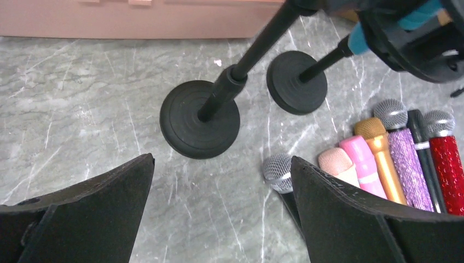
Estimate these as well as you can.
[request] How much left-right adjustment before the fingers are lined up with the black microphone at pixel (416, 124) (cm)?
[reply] Right: 33.4cm
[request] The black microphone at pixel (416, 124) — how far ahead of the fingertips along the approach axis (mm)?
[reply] 197mm
